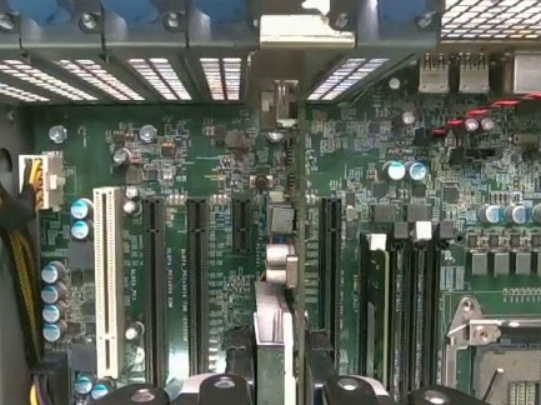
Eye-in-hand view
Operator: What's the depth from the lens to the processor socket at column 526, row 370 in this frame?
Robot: 24.2 cm
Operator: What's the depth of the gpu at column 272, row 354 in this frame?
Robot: 13.3 cm
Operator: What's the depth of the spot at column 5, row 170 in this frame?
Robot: 20.8 cm
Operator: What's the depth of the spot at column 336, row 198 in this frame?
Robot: 22.3 cm
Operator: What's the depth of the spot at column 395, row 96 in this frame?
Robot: 23.1 cm
